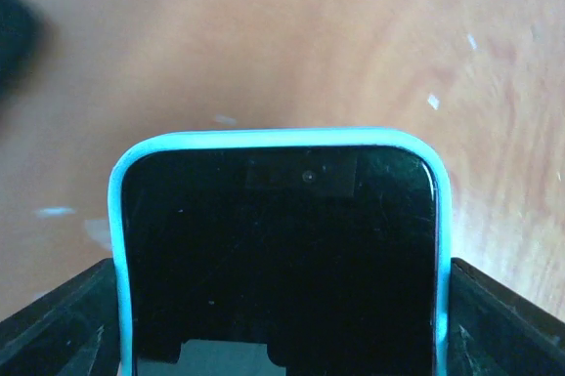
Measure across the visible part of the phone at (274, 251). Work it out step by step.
Real size ≈ 7.5 cm
Opposite edges: (112, 251), (450, 251)
Apparent size = 450 - 112 = 338 px
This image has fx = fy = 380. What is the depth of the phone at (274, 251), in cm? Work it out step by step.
Distance from the camera = focal length × real size / apparent size = 380 × 7.5 / 338 = 8.4 cm
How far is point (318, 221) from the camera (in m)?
0.083
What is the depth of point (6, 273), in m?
0.143
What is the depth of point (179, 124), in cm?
15.1
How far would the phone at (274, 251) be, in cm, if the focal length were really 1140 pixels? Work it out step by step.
Distance from the camera = focal length × real size / apparent size = 1140 × 7.5 / 338 = 25.3 cm
